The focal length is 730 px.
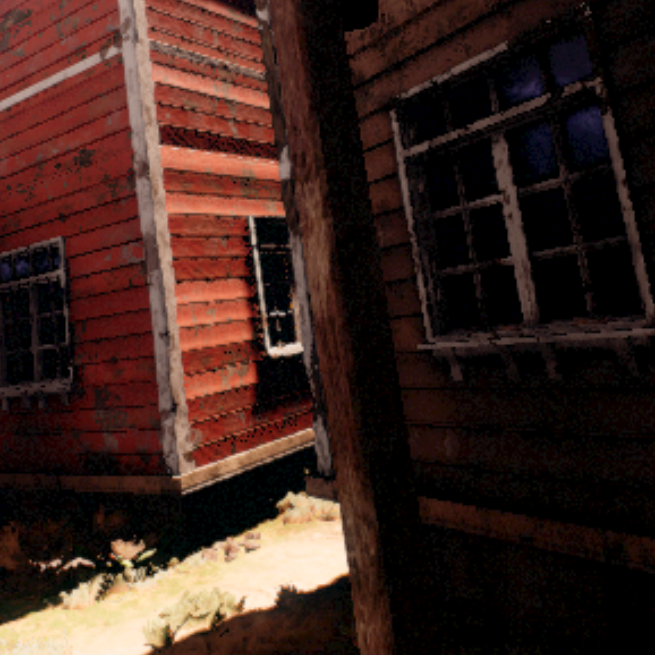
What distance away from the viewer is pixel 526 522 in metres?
3.84

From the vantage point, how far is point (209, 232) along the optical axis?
280 inches

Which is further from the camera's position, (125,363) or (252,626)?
(125,363)

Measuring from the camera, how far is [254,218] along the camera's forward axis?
769 cm

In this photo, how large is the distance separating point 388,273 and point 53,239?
4287 millimetres

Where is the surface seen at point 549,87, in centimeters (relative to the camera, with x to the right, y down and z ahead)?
(109, -119, 346)

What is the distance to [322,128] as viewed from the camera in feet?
6.21

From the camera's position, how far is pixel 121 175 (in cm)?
672

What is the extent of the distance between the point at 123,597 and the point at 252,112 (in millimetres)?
4884

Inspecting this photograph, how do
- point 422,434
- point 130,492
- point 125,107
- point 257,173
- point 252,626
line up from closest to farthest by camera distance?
1. point 422,434
2. point 252,626
3. point 125,107
4. point 130,492
5. point 257,173

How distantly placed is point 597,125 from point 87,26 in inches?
216

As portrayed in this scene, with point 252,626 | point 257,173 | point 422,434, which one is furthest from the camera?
point 257,173

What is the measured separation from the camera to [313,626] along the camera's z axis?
4.92 metres

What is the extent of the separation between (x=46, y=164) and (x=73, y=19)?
155 centimetres

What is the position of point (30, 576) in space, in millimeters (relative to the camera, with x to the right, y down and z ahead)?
(-2458, 1983, 6368)

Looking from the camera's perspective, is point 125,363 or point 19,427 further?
point 19,427

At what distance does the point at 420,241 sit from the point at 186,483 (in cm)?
336

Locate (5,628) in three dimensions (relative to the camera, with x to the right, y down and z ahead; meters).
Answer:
(-2.31, 2.09, 5.59)

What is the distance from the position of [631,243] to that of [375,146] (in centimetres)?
182

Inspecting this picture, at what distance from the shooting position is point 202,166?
23.3 feet

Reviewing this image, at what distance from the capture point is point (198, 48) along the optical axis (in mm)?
7208

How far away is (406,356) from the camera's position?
454cm
